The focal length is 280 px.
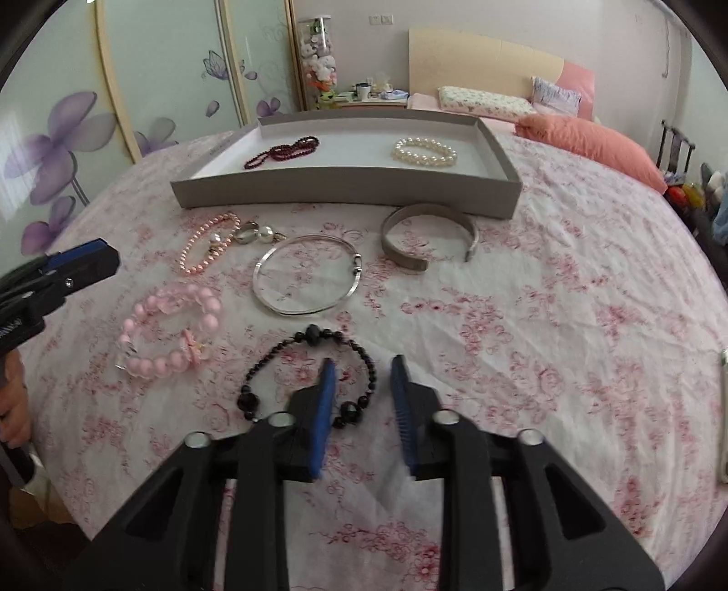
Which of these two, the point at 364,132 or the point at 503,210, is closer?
the point at 503,210

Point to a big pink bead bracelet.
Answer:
(170, 332)

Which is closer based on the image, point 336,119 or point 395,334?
point 395,334

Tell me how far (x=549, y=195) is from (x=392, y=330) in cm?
22.9

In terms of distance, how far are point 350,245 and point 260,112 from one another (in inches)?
71.35

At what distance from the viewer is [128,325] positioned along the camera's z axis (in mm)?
148

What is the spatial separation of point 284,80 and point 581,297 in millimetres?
2245

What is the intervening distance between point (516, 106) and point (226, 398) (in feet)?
6.622

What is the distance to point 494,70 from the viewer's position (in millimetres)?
1366

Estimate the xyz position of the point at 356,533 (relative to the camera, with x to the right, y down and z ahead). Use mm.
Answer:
(-3, 95, 82)

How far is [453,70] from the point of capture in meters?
1.459

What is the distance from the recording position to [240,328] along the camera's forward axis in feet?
0.492

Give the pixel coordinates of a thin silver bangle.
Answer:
(307, 279)

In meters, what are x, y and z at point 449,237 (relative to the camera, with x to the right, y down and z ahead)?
(0.060, -0.040, 0.188)

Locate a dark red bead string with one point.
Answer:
[282, 147]

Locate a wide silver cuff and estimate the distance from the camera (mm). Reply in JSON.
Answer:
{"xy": [427, 241], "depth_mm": 186}

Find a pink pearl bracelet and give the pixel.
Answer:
(206, 243)

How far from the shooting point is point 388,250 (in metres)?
0.175

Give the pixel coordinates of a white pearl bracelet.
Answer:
(423,152)

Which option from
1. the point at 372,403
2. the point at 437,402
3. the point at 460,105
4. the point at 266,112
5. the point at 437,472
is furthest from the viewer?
the point at 266,112

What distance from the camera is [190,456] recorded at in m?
0.058

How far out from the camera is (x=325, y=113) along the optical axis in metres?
0.338

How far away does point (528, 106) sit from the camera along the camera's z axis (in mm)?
1313
